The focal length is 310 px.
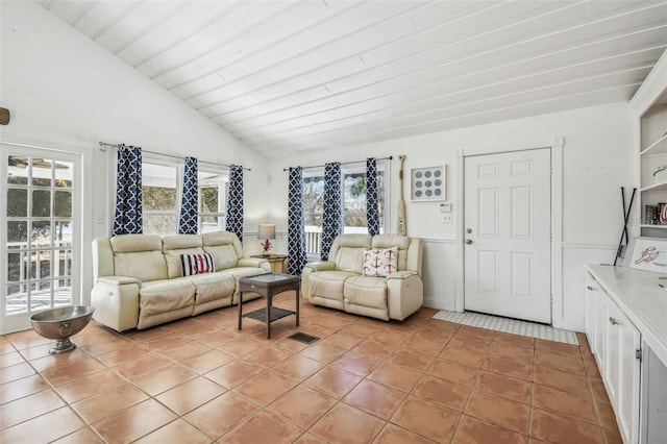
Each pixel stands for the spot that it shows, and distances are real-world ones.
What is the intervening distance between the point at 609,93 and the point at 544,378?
2623 mm

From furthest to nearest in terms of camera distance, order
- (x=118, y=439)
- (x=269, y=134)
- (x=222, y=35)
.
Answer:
1. (x=269, y=134)
2. (x=222, y=35)
3. (x=118, y=439)

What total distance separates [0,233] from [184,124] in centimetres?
241

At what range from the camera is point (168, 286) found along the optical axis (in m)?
3.38

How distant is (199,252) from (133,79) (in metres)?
2.36

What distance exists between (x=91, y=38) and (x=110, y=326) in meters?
3.27

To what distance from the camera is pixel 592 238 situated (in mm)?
3135

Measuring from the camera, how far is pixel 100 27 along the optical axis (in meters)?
3.45

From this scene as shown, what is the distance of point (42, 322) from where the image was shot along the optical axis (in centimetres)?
255

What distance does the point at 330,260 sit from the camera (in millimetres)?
4574

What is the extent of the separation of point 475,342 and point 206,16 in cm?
396

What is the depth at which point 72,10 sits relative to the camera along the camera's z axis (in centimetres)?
329

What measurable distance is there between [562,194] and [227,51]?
3.80 metres

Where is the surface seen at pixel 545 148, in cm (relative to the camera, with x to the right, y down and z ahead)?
(228, -79, 338)

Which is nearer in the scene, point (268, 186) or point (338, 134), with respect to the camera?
point (338, 134)

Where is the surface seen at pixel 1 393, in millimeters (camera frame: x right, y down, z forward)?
(-2183, 1127, 2068)

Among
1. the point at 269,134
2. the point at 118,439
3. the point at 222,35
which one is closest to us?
the point at 118,439

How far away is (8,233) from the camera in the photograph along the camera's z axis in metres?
3.14

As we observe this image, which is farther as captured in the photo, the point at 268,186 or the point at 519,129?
the point at 268,186

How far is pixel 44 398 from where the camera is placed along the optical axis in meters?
2.01

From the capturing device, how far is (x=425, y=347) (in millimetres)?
2869

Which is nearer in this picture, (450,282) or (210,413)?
(210,413)

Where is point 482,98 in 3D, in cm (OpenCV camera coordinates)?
(154, -128, 327)
